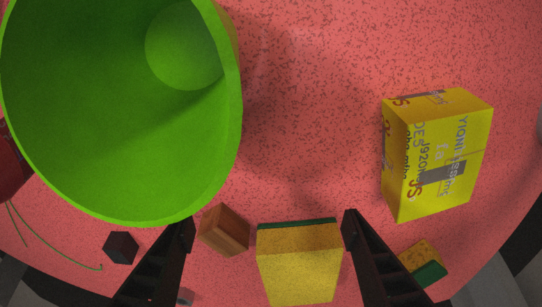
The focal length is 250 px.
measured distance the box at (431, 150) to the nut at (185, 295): 13 inches.
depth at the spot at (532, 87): 5 inches.
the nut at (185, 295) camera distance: 11 inches.
